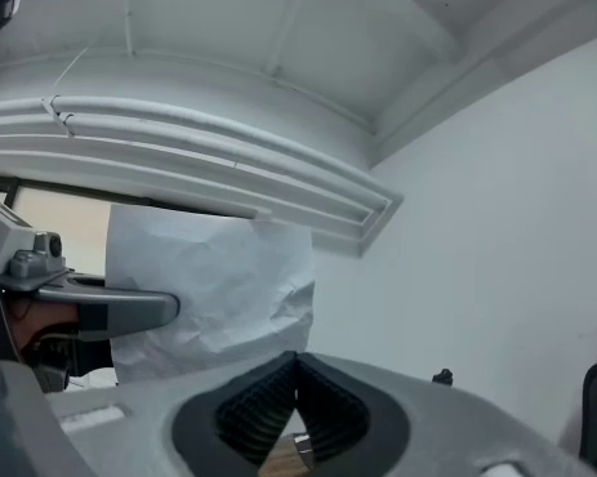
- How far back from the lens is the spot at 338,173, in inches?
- Maybe 53.1 inches.
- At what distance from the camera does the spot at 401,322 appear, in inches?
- It's roughly 49.0 inches from the lens.
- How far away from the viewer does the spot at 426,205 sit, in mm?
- The depth is 1321 millimetres.
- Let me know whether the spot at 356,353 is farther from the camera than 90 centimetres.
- yes
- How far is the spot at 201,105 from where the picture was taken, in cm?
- 142.6 centimetres or so.
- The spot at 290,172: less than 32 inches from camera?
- no
